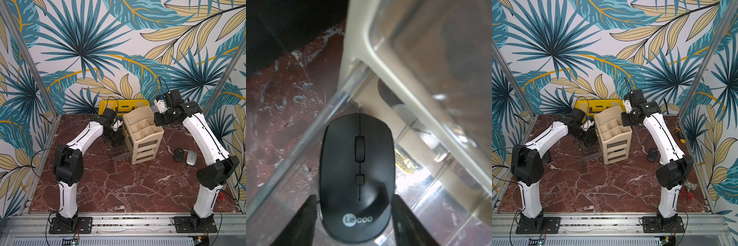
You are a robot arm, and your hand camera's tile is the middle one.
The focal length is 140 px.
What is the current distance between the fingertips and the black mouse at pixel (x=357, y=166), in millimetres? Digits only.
22
